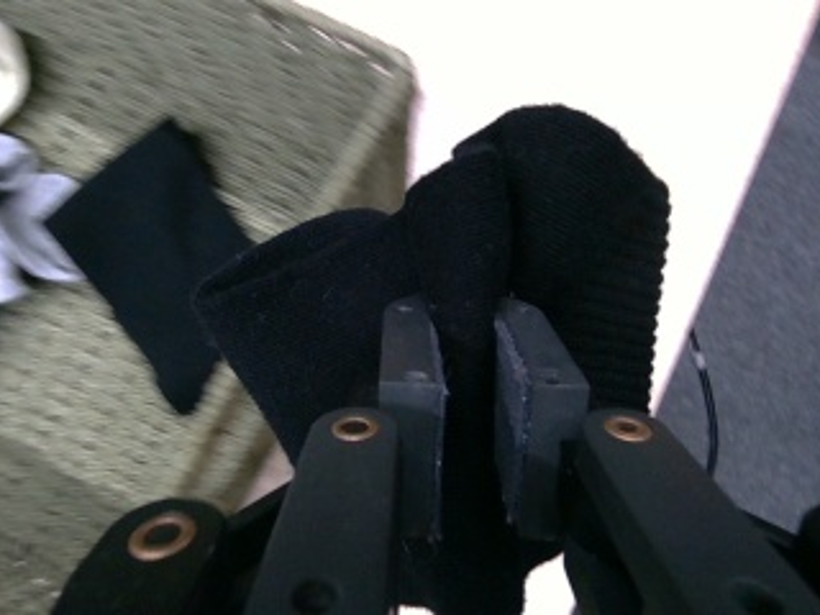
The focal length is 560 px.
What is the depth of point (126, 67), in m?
0.312
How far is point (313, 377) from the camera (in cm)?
11.3
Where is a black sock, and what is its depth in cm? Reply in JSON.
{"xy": [157, 257], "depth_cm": 27.6}
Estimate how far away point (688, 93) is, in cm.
31.1
